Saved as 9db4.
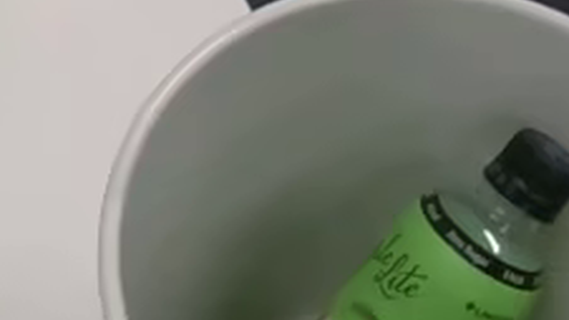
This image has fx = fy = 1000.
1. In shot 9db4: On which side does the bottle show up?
Right.
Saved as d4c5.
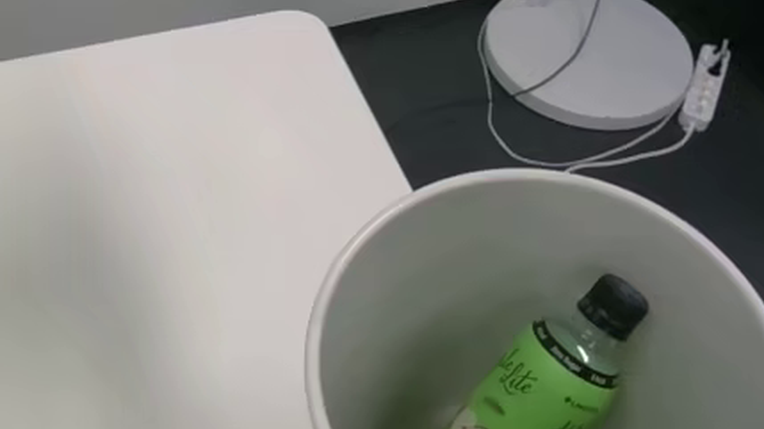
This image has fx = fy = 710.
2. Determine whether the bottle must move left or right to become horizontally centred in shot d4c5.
Left.
